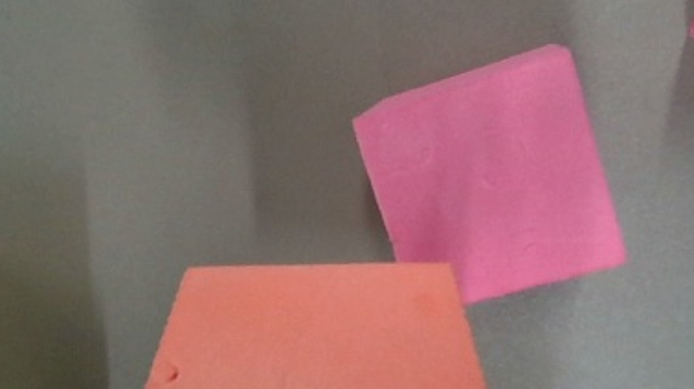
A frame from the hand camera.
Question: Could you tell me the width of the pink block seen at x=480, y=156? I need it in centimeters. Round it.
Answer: 6 centimeters

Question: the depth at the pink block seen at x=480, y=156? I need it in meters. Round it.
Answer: 0.19 meters

